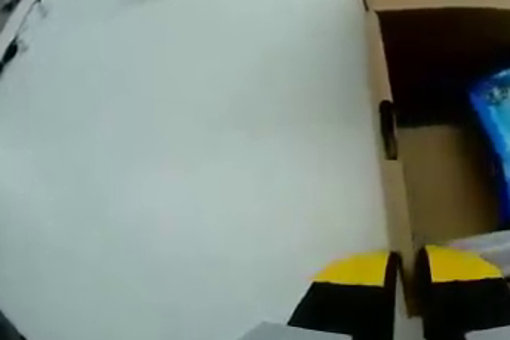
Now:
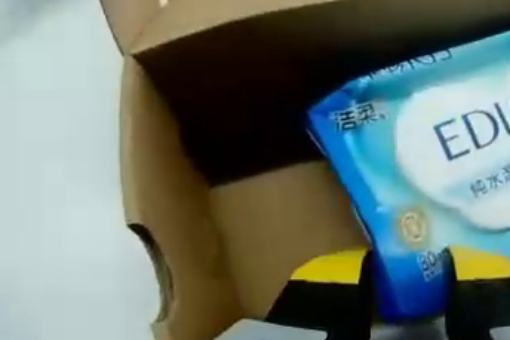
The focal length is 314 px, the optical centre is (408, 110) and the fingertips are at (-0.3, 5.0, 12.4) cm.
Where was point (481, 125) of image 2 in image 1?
out of view
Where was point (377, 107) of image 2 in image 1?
out of view
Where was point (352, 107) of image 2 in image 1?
[494, 90]
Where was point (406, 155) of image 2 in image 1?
out of view
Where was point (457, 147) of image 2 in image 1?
out of view
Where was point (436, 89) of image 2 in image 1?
out of view
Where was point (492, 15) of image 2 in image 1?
out of view
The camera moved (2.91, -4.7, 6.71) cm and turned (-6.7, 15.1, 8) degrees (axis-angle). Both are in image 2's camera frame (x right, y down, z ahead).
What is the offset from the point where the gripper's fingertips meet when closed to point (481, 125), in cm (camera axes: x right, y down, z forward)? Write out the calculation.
Match in image 1: out of view, so can't triangulate
Estimated depth ≈ 14.1 cm
Right of the camera = (x - centre x) * depth / focal length = (481 - 408) * 14.1 / 314 = 3.3 cm
Down from the camera = (y - centre y) * depth / focal length = (125 - 110) * 14.1 / 314 = 0.7 cm
From the fingertips = (right, down, depth) - fingertips = (3.3, 0.7, 14.1) - (-0.3, 5.0, 12.4) = (3.6, -4.3, 1.7) cm
Would the fingertips close on that exact spot? no
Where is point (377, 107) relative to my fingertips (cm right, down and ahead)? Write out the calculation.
Match in image 1: out of view, so can't triangulate
Estimated depth ≈ 13.8 cm
Right of the camera = (x - centre x) * depth / focal length = (377 - 408) * 13.8 / 314 = -1.4 cm
Down from the camera = (y - centre y) * depth / focal length = (107 - 110) * 13.8 / 314 = -0.1 cm
From the fingertips = (right, down, depth) - fingertips = (-1.4, -0.1, 13.8) - (-0.3, 5.0, 12.4) = (-1.1, -5.1, 1.4) cm
Would the fingertips close on that exact spot? no
